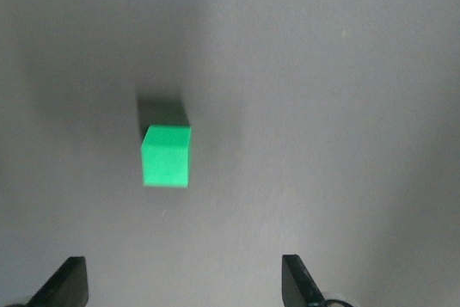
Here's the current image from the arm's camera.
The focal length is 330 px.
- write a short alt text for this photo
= a bright green block sits on a plain grey surface, with two dark gripper tips at the bottom edge.
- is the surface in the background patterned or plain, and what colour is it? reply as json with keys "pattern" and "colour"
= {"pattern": "plain", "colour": "grey"}
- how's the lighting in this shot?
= dim and uneven, with soft shadows
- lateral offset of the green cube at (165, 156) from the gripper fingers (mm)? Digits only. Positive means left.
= 20
